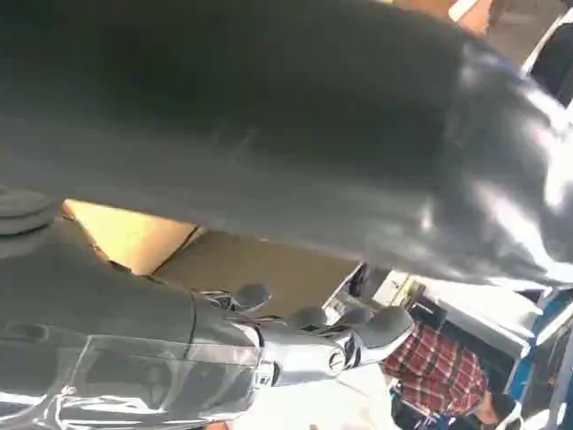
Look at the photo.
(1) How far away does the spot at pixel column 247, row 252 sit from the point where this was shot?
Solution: 0.507 m
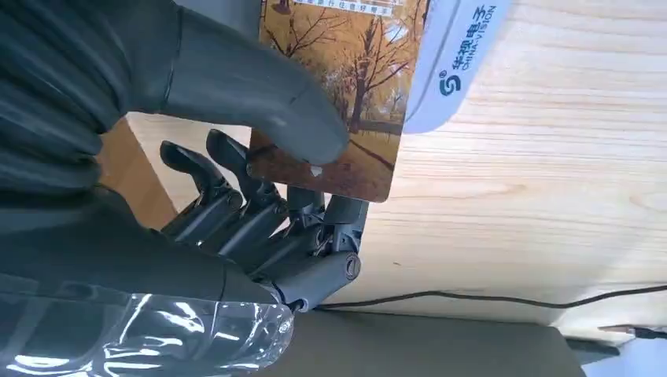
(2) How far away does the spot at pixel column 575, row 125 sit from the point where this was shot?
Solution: 0.175 m
